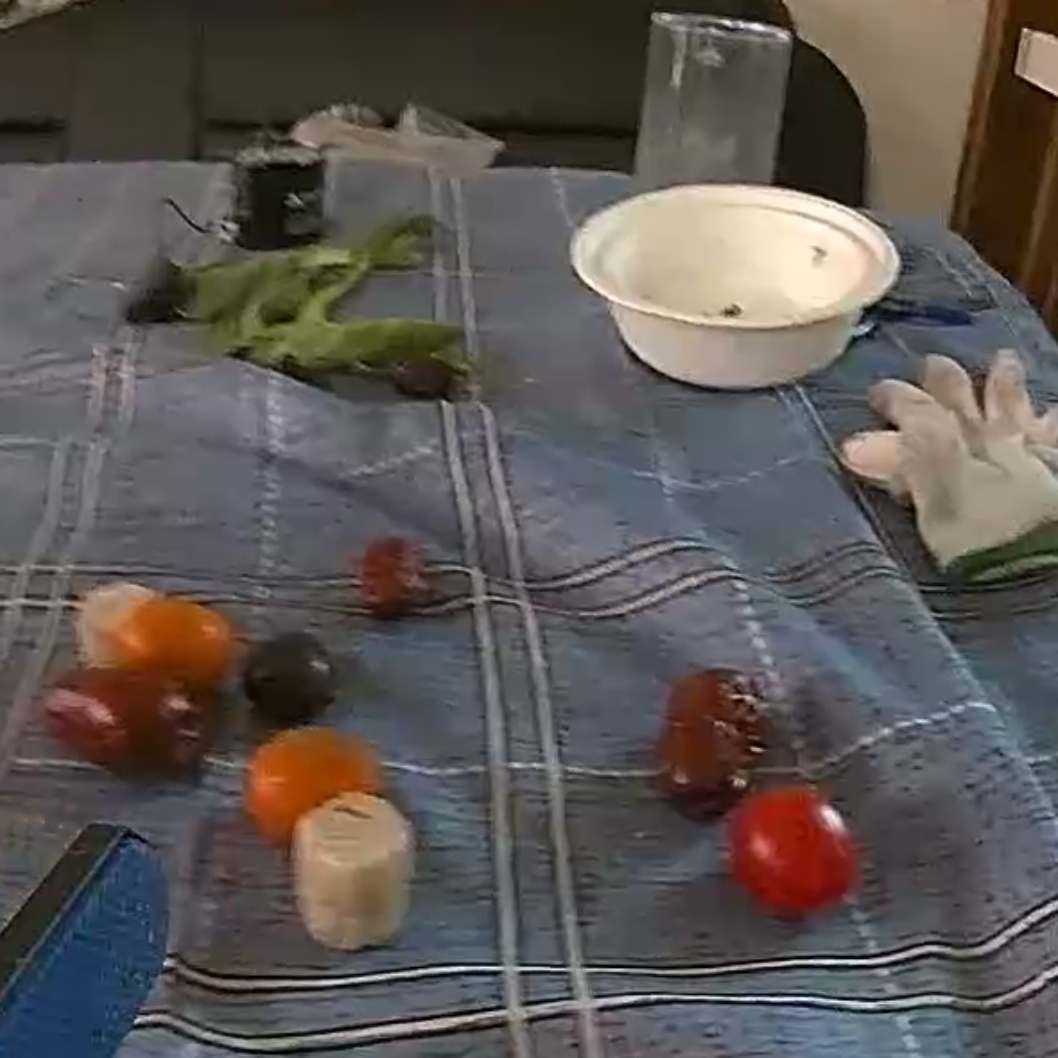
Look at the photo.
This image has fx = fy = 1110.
To place the tomato at (791, 852) at the white glove at (979, 472), which direction across the image would it travel, left or right?
right
How must the white glove at (979, 472) translate in the camera frame (left/right, up/down, forward/back) to arrive where the white bowl at (730, 286) is?
left: 80 millimeters / up: 99 millimeters / forward: 145 millimeters
Against the tomato at (791, 852), is the white glove at (979, 472) down or up in the picture?
up
Depth from the camera, the white bowl at (730, 286) as reference: is the tomato at (791, 852) farther or closer?
closer
Is the tomato at (791, 852) over 10 millimeters wide? Answer yes or no.
yes
